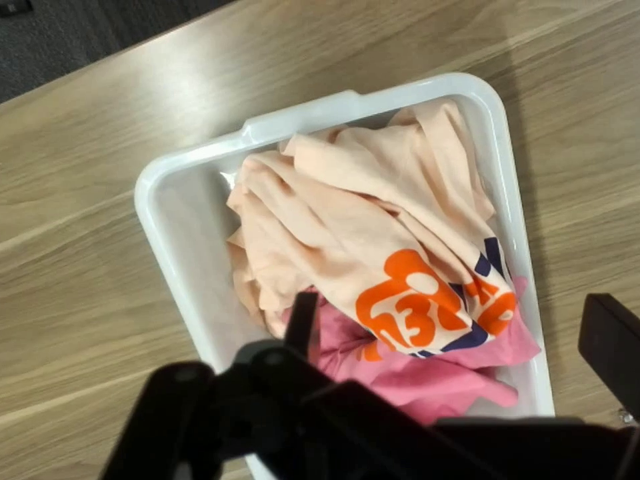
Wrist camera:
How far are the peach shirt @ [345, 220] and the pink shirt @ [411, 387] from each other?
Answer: 178 mm.
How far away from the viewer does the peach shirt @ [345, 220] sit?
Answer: 332 mm.
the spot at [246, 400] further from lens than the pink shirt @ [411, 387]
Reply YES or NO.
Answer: NO.
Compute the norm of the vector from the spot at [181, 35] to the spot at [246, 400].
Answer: 385 mm.
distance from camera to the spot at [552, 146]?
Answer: 422 mm.
